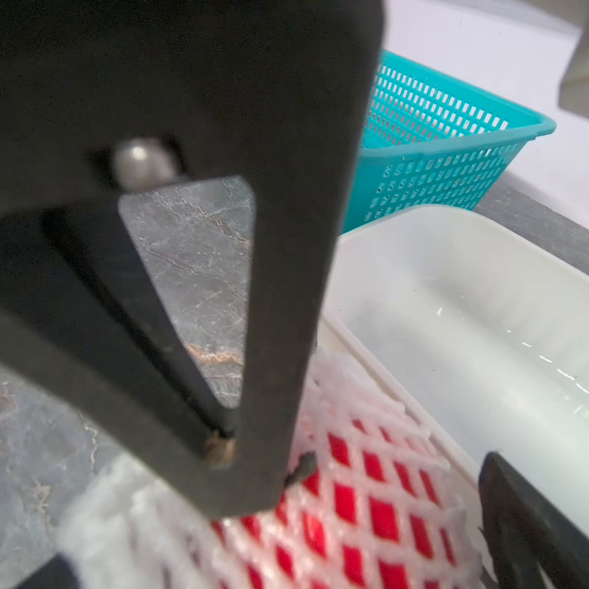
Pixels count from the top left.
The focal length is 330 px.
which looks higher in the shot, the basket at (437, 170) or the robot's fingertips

the basket at (437, 170)

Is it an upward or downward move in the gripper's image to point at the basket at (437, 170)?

up

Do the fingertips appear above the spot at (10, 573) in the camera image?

yes

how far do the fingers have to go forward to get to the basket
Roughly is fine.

8 inches

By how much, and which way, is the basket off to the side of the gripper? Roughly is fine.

right: 3 inches

